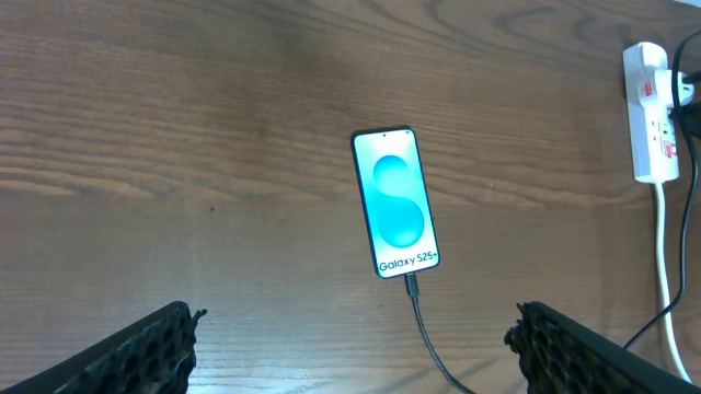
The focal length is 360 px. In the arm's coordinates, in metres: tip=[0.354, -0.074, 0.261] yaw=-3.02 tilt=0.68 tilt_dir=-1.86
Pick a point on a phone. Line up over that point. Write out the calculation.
Phone: pixel (386, 147)
Spot straight below the gripper: (266, 271)
Offset right in the image ~ 0.121 m
Offset up in the image ~ 0.134 m
Image right, in the arm's axes = (cos(yaw), sin(yaw)) = (cos(-3.02), sin(-3.02)) = (-0.993, -0.121)
Image up, in the arm's axes = (-sin(yaw), cos(yaw)) = (0.121, -0.993)
Move = offset right * image right + offset up * image up = 0.121 * (-0.993, -0.121) + 0.134 * (0.121, -0.993) = (-0.104, -0.148) m
Target = tip + move = (0.354, -0.074) + (-0.104, -0.148) = (0.250, -0.222) m
Distance to move = sqrt((-0.104)**2 + (-0.148)**2) = 0.181 m
Lined up already (within 0.02 m)? 0.181 >= 0.02, so no
